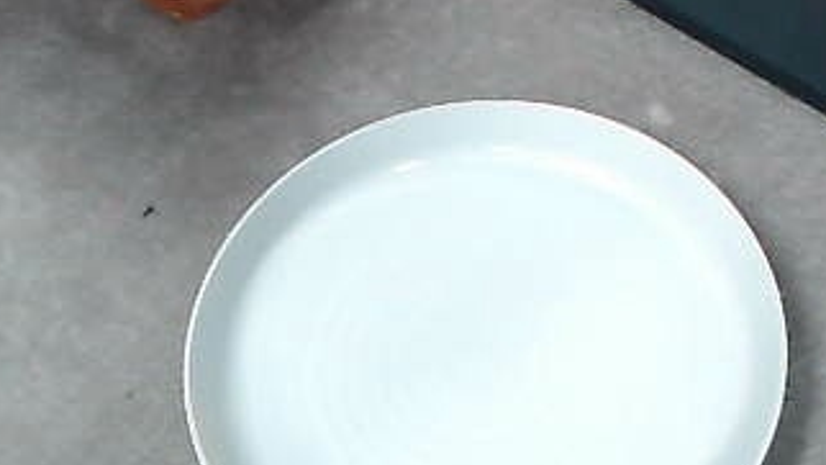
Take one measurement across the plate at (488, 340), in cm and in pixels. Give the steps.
Real span: about 18.4 cm
Opposite edges: (185, 364), (786, 364)
Span in pixels = 786 - 185 = 601 px
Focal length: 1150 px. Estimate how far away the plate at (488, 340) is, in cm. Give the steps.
Depth = focal length * real span / span in pixels = 1150 * 18.4 / 601 = 35.2 cm
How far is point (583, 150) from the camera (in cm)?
39.5
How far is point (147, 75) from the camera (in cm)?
47.0
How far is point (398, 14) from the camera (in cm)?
45.8
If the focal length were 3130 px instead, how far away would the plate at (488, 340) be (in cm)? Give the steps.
Depth = focal length * real span / span in pixels = 3130 * 18.4 / 601 = 95.8 cm
